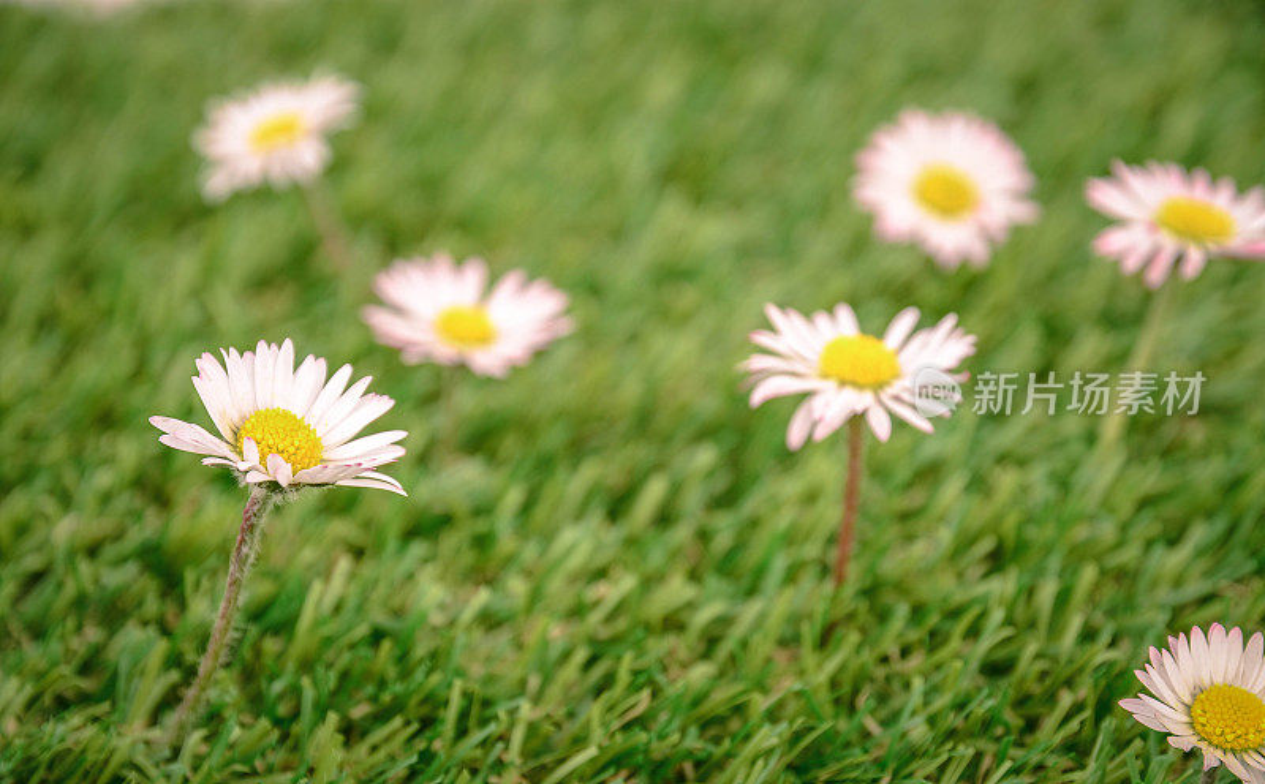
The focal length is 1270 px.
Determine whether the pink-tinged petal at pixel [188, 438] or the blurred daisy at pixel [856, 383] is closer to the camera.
pink-tinged petal
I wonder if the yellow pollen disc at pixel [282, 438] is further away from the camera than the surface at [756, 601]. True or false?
false
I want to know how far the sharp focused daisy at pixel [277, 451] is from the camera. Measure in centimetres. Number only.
11.0
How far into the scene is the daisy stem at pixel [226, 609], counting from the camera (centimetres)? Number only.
11.4
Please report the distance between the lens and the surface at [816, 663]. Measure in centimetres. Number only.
13.7
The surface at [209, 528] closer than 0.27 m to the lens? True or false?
true
